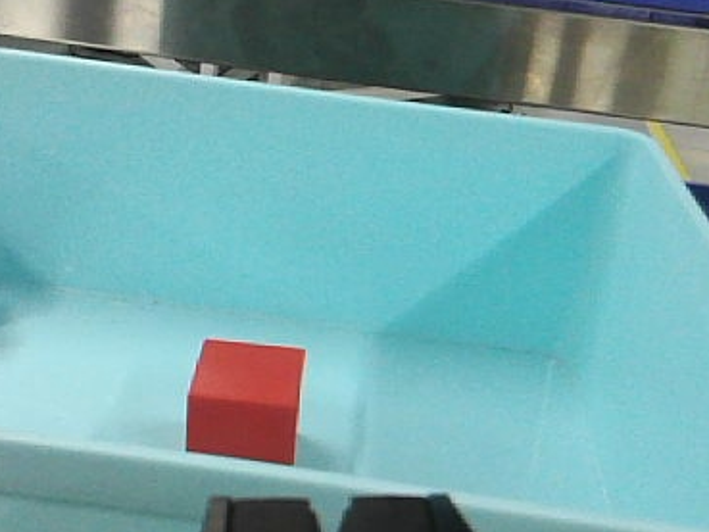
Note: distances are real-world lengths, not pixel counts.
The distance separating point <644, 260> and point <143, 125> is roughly 198mm.
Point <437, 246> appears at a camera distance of 395mm.
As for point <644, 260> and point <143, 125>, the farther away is point <143, 125>.
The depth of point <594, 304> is 375mm.
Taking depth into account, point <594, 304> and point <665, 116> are 257mm apart.
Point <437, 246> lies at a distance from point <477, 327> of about 42mm.
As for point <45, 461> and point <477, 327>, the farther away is point <477, 327>.
